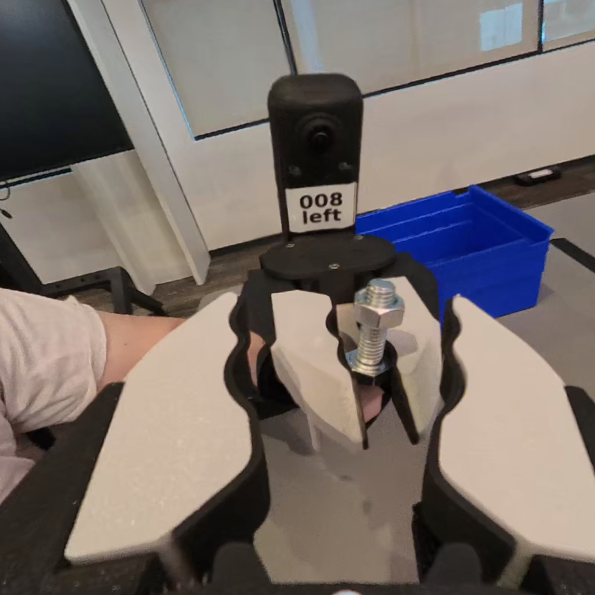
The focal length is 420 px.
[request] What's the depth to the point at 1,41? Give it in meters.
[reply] about 1.40 m
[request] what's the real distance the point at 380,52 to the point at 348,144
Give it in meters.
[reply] about 2.84 m
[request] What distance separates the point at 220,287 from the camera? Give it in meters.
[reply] about 2.66 m
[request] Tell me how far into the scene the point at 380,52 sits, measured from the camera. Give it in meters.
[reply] about 2.63 m
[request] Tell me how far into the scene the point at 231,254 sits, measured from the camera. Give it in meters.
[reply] about 3.07 m
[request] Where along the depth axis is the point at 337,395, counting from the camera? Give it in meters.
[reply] about 0.14 m
